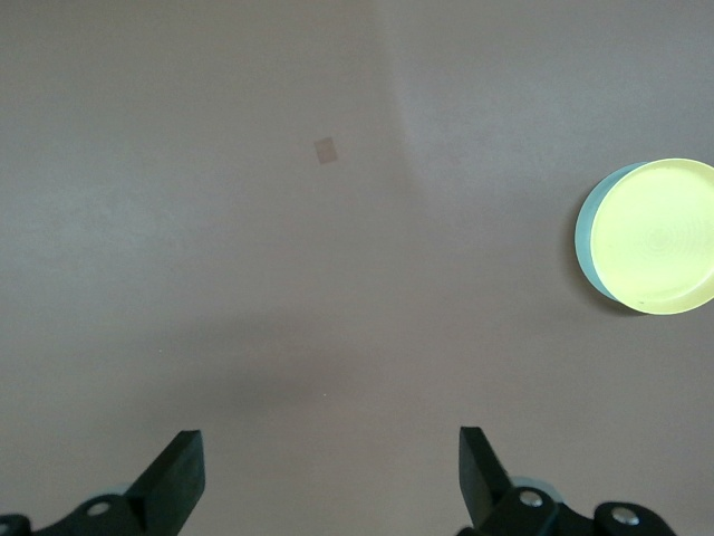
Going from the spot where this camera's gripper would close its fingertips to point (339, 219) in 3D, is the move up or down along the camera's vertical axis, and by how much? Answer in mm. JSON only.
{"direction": "up", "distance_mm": 130}

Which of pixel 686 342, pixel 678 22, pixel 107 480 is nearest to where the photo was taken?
pixel 678 22

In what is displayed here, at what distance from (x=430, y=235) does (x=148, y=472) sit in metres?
0.468

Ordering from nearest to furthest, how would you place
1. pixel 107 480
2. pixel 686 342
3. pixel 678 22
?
pixel 678 22 < pixel 686 342 < pixel 107 480

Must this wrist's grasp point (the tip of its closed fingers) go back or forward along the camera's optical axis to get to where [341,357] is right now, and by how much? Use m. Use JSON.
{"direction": "forward", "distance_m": 0.410}

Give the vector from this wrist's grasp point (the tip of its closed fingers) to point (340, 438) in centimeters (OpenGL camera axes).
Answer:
(-1.6, -16.3, -42.4)

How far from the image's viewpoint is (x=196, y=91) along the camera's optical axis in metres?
0.537

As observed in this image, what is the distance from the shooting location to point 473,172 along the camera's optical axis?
54.1cm

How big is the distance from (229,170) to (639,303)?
1.787 ft

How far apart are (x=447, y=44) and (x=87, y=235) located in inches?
20.46

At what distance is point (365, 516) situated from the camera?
602 mm

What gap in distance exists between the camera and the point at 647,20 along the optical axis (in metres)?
0.513

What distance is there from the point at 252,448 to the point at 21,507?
348mm

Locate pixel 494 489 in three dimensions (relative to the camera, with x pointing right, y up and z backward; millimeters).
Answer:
(35, -57, -113)

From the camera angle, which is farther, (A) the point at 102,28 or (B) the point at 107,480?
(B) the point at 107,480

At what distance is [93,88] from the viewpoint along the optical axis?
1.772 ft

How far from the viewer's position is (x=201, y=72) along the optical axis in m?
0.534

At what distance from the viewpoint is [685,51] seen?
517mm

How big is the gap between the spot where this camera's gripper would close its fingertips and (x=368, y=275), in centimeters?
40.0

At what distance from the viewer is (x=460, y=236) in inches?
21.69

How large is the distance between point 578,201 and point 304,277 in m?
0.362

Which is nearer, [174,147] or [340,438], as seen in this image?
[174,147]

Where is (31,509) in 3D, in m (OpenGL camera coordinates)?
(-0.469, -0.338, -0.614)

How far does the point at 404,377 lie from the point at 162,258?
356mm

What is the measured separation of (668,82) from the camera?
0.521 m

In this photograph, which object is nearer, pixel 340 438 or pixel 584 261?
pixel 584 261

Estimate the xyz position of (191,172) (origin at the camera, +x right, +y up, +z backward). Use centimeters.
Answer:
(-21.6, 12.8, -55.0)
